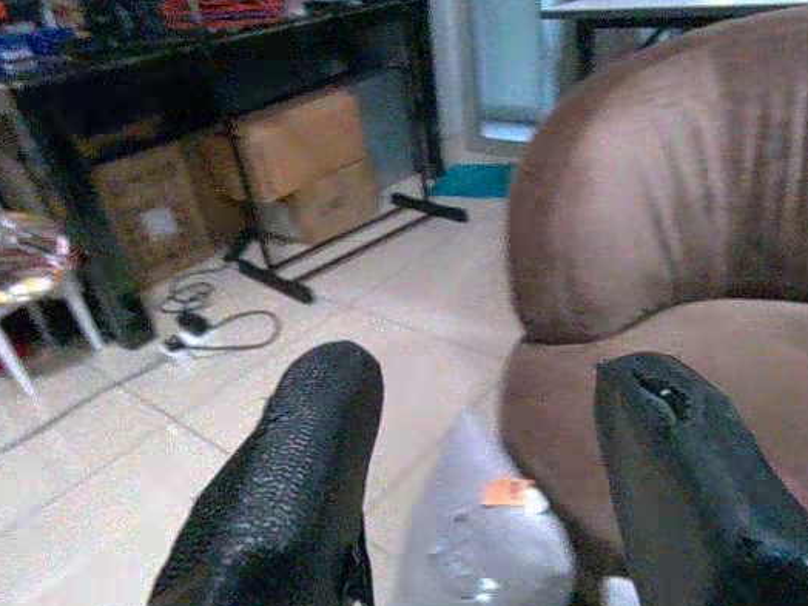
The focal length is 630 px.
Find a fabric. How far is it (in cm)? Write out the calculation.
Location: (747, 158)
Endpoints: (712, 26), (731, 295)
Size in pixels = sqrt((731 - 712)^2 + (295 - 26)^2) = 270 px
True size: about 39.0 cm
Distance = focal length * true size / size in pixels = 630 * 39.0 / 270 = 91.0 cm
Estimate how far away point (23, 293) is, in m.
1.50
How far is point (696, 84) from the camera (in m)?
0.86
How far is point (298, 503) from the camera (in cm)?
6.3
